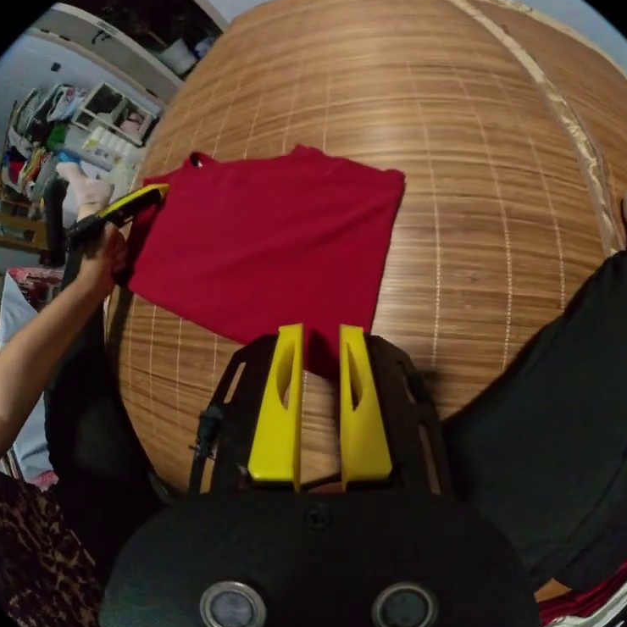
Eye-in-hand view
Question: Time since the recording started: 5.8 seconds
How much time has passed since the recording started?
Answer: 5.8 seconds

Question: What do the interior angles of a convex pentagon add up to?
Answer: The interior angles of a convex pentagon add up to 540 degrees.

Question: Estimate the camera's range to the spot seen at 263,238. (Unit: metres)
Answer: Approx. 0.228 meters.

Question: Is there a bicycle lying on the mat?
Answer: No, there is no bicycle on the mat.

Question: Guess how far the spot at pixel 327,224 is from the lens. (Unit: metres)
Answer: Approx. 0.205 meters.

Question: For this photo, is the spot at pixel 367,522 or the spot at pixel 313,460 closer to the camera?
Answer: The spot at pixel 367,522.

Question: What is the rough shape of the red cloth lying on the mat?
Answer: Roughly a four-sided shape

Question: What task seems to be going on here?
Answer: Folding clothing

